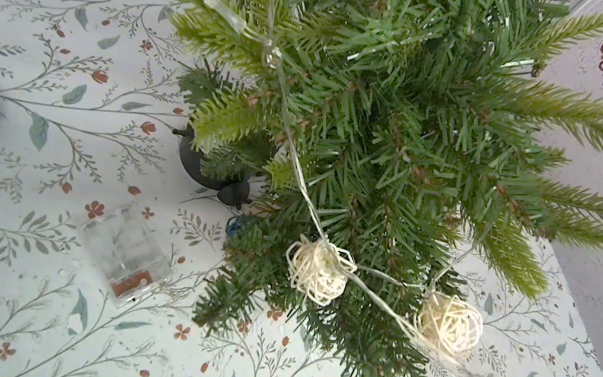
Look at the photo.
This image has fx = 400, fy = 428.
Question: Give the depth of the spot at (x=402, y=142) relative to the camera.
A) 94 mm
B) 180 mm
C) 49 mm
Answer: B

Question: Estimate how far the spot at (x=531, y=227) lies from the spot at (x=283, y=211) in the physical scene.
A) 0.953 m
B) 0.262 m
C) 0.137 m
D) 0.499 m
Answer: C

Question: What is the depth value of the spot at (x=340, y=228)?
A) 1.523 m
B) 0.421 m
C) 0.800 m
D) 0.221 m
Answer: D

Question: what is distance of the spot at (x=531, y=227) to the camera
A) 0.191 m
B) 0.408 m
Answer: A

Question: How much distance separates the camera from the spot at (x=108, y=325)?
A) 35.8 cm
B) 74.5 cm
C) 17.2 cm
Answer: A

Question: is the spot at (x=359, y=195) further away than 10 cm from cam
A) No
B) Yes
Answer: B

